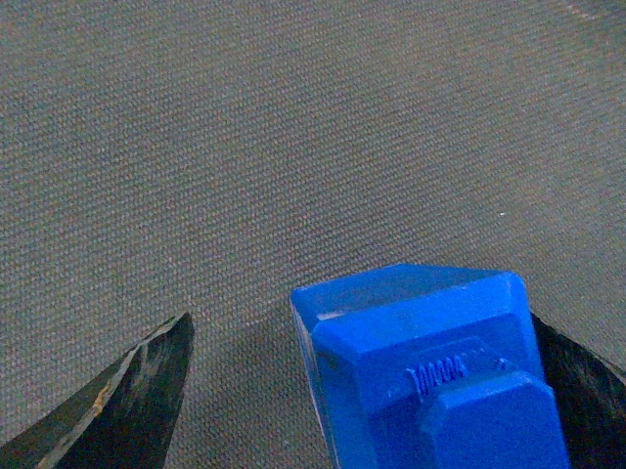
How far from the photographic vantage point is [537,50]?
0.161 m

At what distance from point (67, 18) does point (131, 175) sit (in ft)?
0.206

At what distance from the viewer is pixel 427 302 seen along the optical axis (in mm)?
69

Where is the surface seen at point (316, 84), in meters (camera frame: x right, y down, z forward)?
(-0.003, -0.060, 0.148)

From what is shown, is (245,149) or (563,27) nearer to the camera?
(245,149)

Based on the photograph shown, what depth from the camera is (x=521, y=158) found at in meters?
0.155

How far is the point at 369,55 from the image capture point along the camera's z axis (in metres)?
0.151

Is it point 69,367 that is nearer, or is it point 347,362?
point 347,362

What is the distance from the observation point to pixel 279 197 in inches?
5.58

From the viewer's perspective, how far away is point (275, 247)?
0.139 m

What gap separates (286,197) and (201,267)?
0.038 meters

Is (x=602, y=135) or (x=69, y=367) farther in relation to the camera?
(x=602, y=135)

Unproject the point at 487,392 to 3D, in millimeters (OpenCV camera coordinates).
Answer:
(25, 22, 60)

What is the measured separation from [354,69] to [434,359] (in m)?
0.121

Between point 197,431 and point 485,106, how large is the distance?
15.9 centimetres

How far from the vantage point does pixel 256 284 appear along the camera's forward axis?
0.137m

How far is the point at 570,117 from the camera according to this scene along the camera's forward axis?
160mm

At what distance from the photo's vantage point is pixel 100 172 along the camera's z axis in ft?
0.445

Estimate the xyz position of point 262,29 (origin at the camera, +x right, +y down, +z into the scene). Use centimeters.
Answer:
(-2.3, -8.1, 14.8)

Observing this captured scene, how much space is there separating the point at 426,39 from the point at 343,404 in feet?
0.474

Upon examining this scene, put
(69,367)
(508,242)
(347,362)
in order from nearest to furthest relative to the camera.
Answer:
(347,362) → (69,367) → (508,242)

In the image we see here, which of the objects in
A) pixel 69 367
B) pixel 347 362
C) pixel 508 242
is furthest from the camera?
pixel 508 242

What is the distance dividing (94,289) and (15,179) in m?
0.046
